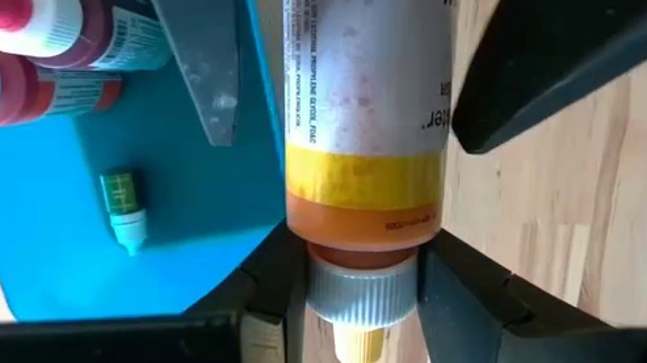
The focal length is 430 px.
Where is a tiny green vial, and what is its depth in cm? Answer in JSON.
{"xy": [124, 206], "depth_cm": 22.0}
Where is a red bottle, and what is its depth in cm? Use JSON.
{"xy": [50, 16], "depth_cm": 12.2}
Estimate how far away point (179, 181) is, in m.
0.230
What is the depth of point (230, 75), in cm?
7.2
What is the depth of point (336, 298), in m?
0.088
